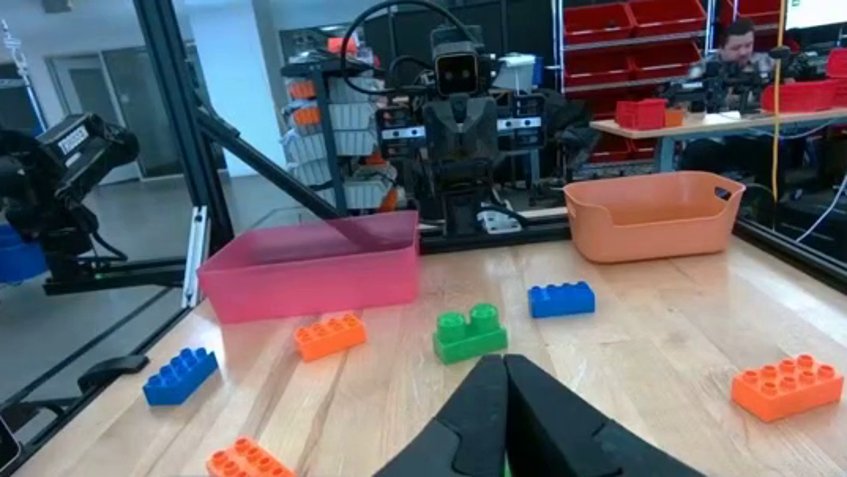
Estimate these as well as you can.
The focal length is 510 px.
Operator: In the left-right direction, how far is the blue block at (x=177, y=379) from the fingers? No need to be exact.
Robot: left 246mm
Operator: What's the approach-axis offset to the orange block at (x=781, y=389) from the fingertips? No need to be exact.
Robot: about 195mm
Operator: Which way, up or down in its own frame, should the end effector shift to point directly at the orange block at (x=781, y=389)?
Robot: down
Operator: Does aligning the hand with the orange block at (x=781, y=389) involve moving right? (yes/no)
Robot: yes
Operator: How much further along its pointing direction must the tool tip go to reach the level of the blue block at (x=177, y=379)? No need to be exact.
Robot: about 281mm
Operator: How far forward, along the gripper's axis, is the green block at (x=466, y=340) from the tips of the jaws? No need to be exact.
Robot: about 307mm
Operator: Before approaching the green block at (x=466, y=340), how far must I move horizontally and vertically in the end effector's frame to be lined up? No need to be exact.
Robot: right 1mm, down 146mm
